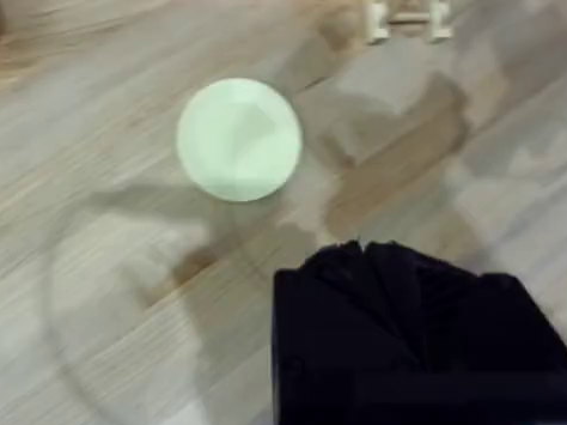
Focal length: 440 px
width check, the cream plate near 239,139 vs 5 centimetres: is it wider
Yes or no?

Yes

